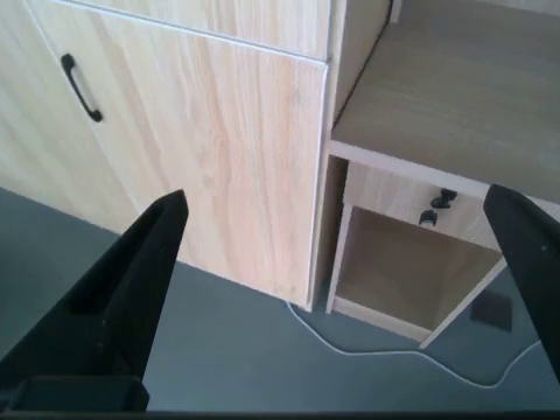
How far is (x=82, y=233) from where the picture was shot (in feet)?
4.16

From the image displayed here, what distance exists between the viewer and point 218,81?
0.52m

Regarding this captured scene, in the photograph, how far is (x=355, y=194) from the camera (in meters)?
0.60

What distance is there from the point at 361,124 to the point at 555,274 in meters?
0.47

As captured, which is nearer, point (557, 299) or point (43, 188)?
point (557, 299)

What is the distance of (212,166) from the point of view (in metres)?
0.67

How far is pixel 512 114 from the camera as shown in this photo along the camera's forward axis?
548 mm

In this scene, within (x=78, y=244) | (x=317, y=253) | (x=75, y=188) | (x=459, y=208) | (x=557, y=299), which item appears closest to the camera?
(x=557, y=299)

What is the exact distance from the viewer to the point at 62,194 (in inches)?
41.71

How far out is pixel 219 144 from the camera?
0.62 meters

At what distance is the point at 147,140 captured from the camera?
69.1 centimetres

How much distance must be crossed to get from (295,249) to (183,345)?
0.49 m

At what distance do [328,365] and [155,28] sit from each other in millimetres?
878

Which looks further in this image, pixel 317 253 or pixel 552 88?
pixel 317 253

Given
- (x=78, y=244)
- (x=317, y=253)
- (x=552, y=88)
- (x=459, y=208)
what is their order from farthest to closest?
(x=78, y=244) → (x=317, y=253) → (x=552, y=88) → (x=459, y=208)

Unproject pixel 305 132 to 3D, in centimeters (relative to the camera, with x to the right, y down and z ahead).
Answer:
(3.4, -10.4, 52.8)

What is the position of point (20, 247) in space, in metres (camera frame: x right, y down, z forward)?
(-0.810, 0.120, 1.237)

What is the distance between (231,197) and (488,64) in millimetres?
493

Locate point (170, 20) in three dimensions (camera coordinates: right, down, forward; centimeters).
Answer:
(-13.0, -22.5, 47.0)

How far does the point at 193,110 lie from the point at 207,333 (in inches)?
27.43

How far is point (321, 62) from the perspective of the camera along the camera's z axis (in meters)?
0.44

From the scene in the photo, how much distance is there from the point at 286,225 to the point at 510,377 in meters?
0.78
